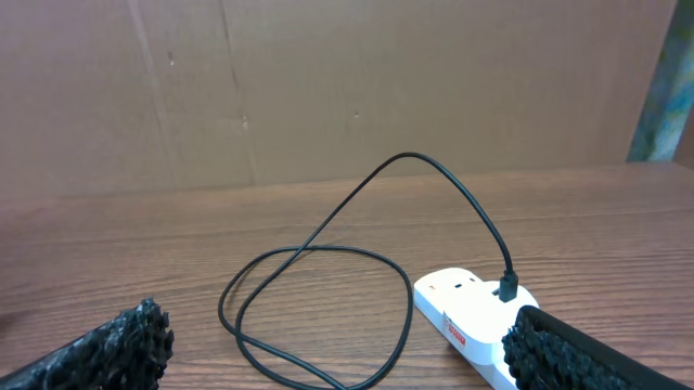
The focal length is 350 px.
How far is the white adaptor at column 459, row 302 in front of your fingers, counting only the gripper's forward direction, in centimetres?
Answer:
Around 13.9 cm forward.
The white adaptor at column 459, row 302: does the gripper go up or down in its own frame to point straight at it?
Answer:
For pointing at the white adaptor at column 459, row 302, the required vertical shift in the gripper's frame is down.
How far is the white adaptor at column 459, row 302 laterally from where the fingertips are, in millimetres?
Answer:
Roughly 88 mm to the right for the white adaptor at column 459, row 302.
